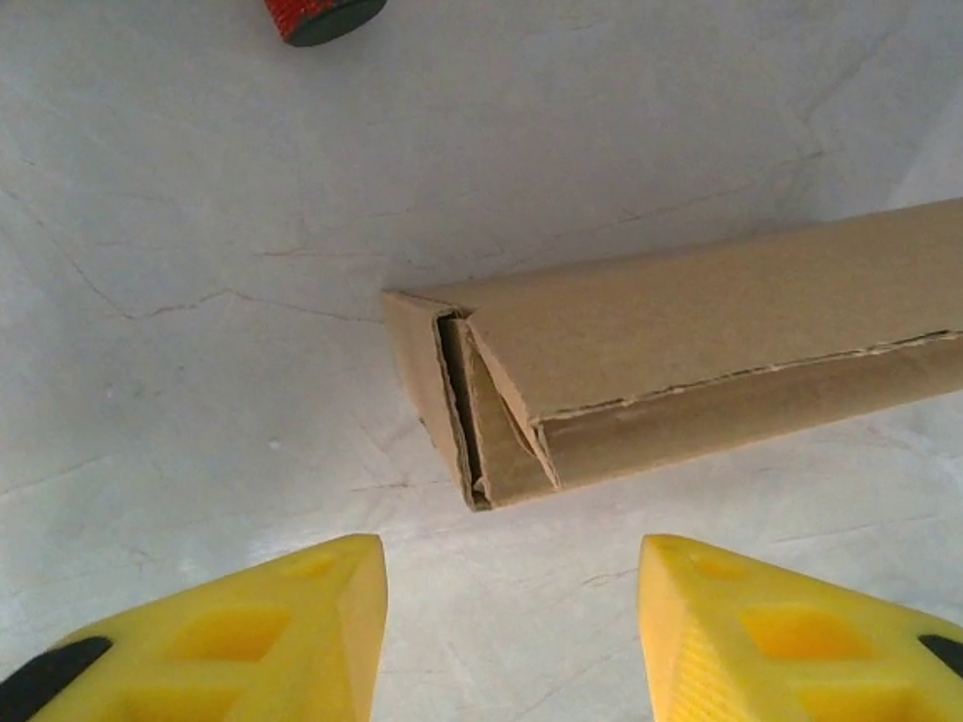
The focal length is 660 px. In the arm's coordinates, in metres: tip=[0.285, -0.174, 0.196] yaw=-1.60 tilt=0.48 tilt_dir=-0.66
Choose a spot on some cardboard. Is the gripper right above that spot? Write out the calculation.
Cardboard: pixel (564, 378)
Spot straight below the gripper: (455, 487)
Offset right in the image: about 0.010 m
Offset up in the image: about 0.025 m
Image right, in the arm's axes = (cos(yaw), sin(yaw)) = (cos(-1.60), sin(-1.60)) = (-0.029, -1.000)
Image up, in the arm's axes = (-sin(yaw), cos(yaw)) = (1.000, -0.029)
Move = offset right * image right + offset up * image up = 0.010 * (-0.029, -1.000) + 0.025 * (1.000, -0.029) = (0.025, -0.011) m
Goal = tip + move = (0.285, -0.174) + (0.025, -0.011) = (0.310, -0.185) m
Length of the move = sqrt(0.025^2 + (-0.011)^2) = 0.027 m
Lined up (within 0.02 m)? 0.027 >= 0.02, so no
